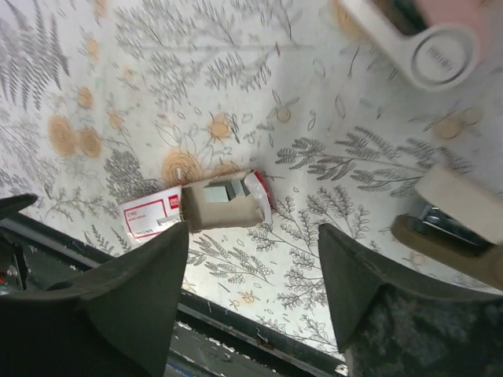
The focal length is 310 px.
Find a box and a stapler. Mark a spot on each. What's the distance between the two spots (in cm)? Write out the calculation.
Box: at (149, 215), depth ≈ 24.4 cm
Stapler: at (453, 224), depth ≈ 14.7 cm
Gap across the image ≈ 17.9 cm
Depth gap = 24.4 − 14.7 = 9.7 cm
Total distance = √(gap across the image² + depth gap²) = √(17.9² + 9.7²) = 20.4 cm
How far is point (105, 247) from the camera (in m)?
0.316
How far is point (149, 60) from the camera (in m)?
0.225
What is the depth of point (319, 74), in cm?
17.5
